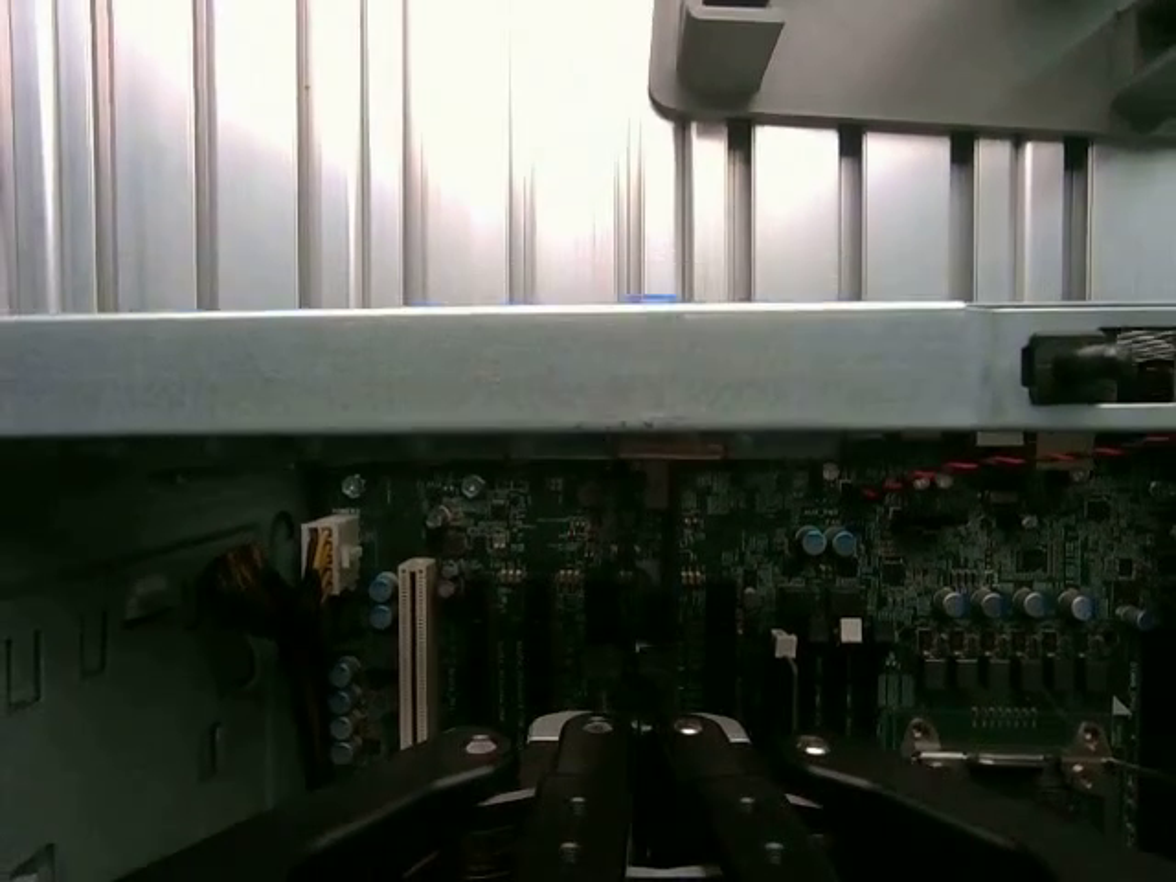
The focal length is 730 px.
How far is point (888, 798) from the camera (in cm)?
8.9
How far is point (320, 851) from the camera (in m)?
0.077
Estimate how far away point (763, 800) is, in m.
0.088
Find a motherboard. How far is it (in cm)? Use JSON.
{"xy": [949, 598], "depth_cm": 23.1}
